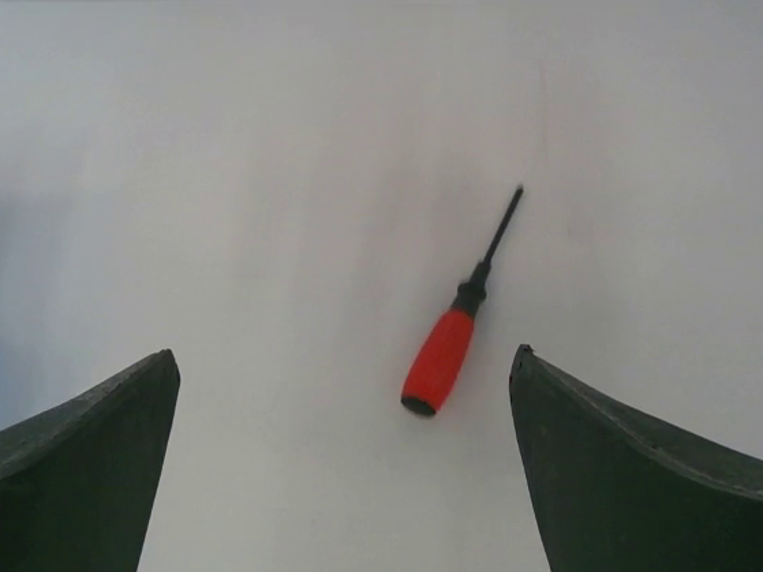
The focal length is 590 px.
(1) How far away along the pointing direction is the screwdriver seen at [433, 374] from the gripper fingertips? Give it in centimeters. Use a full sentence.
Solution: The remaining forward travel before the fingers are even with the screwdriver seen at [433, 374] is 6.8 centimeters.
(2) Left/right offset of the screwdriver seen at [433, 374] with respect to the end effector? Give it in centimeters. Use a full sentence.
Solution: Compared with the fingertips, the screwdriver seen at [433, 374] sits off to the side by 4.1 centimeters to the right.
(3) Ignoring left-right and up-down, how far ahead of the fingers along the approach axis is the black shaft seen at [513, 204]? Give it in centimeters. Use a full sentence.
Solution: Along the gripper's pointing direction, the black shaft seen at [513, 204] lies ahead of the fingertips by 19.1 centimeters.
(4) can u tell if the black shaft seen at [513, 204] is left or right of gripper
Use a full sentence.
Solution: To reach the black shaft seen at [513, 204], the hand has to go right.
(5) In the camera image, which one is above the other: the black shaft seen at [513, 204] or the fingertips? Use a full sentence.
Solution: In the camera image, the black shaft seen at [513, 204] is above the fingertips.
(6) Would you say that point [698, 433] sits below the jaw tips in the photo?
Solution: Yes.
